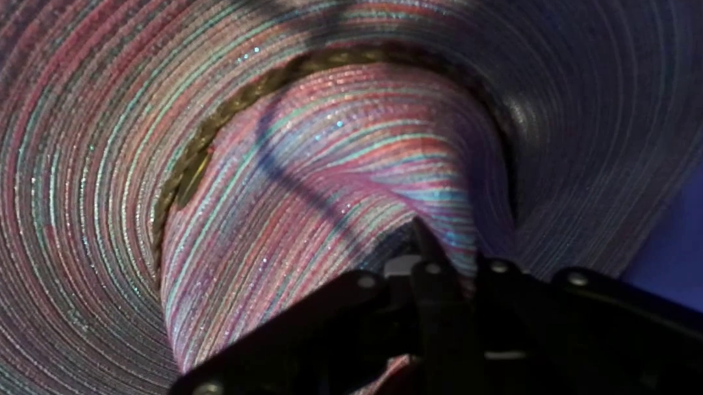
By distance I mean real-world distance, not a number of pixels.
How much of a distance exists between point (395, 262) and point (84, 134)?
0.115 m

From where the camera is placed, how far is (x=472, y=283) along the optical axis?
13.1 cm

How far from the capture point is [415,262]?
139mm

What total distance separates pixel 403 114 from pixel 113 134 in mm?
102

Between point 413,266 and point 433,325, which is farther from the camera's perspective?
point 413,266

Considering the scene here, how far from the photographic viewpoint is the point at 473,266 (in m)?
0.132

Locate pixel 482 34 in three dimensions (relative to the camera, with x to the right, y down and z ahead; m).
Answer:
(0.047, -0.059, 0.171)

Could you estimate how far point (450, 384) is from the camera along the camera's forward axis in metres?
0.078

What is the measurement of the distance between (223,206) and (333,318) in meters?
0.076

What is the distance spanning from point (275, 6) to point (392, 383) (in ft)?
0.410

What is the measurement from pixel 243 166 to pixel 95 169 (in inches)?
2.15

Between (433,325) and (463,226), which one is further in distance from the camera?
(463,226)

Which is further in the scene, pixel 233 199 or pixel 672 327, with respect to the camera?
pixel 233 199

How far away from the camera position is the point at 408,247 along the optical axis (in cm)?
14.9

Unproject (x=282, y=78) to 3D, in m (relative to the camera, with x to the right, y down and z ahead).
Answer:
(-0.024, -0.042, 0.169)

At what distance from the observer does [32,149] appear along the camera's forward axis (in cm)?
16.1

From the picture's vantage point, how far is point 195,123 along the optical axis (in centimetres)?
17.2

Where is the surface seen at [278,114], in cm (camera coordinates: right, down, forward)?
(-2.5, -2.9, 16.6)

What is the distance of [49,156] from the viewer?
16.4 cm

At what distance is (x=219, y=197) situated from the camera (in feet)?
0.544
